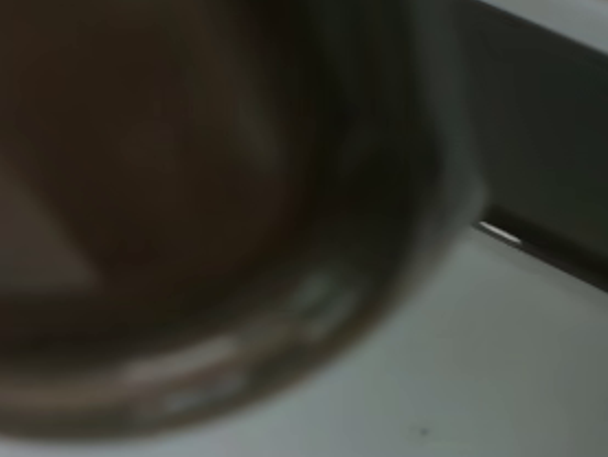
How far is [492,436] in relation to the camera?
0.241 meters

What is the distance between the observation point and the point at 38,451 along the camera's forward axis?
0.860 feet

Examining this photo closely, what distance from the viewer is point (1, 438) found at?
269mm

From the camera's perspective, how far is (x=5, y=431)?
0.270 metres

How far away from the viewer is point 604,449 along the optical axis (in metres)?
0.235

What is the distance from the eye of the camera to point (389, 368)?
0.249 metres

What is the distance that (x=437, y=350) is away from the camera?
247mm

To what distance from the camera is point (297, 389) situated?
0.252 meters

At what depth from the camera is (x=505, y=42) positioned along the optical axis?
19.1cm
